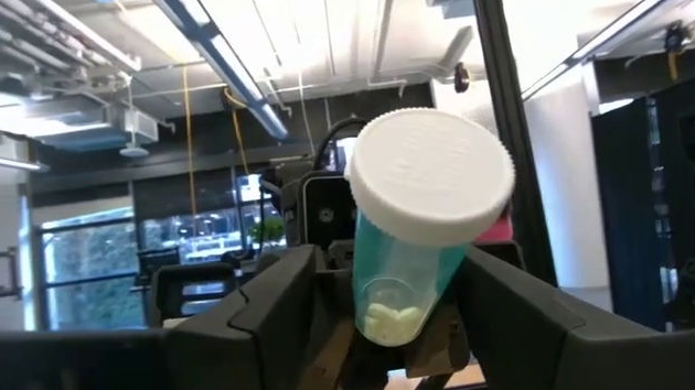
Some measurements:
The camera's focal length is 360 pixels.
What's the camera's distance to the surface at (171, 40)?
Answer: ~10.5 ft.
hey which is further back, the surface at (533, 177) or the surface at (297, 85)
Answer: The surface at (297, 85).
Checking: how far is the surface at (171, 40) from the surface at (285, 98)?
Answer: ~4.8 ft.
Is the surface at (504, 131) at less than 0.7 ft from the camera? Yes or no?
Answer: No.
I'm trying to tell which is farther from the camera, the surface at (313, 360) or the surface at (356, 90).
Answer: The surface at (356, 90).
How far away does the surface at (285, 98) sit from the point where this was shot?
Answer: ~14.4 ft.
